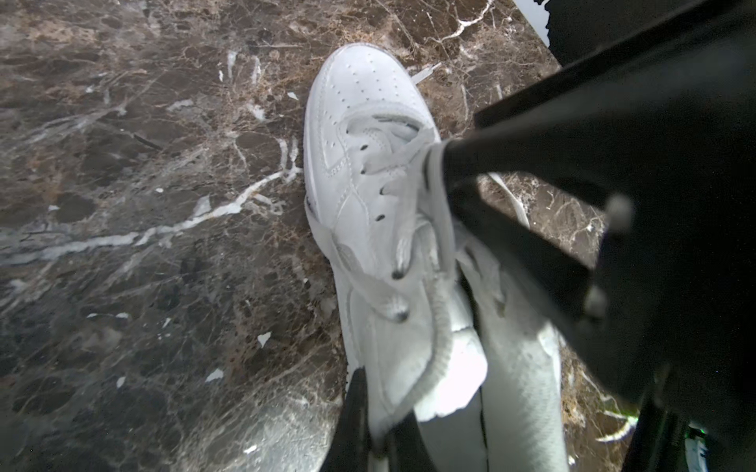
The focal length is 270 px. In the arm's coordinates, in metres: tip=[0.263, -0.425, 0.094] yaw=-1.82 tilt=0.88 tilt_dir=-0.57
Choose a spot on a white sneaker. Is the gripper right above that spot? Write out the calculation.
White sneaker: at (379, 217)
Spot straight below the gripper: (371, 378)
Offset right in the picture ≈ -0.001 m
Offset up in the picture ≈ 0.053 m
Picture right, in the arm's axes = (cos(yaw), sin(yaw)) = (cos(-1.82), sin(-1.82)) = (-0.247, -0.969)
Picture up, in the arm's axes = (-sin(yaw), cos(yaw)) = (0.969, -0.247)
Move = offset right × picture right + offset up × picture up = -0.001 × (-0.247, -0.969) + 0.053 × (0.969, -0.247) = (0.052, -0.012) m
Target = tip + move = (0.263, -0.425) + (0.052, -0.012) = (0.315, -0.437) m
Distance to move = √(0.052² + (-0.012)²) = 0.053 m
Lined up (within 0.02 m)? 0.053 ≥ 0.02, so no
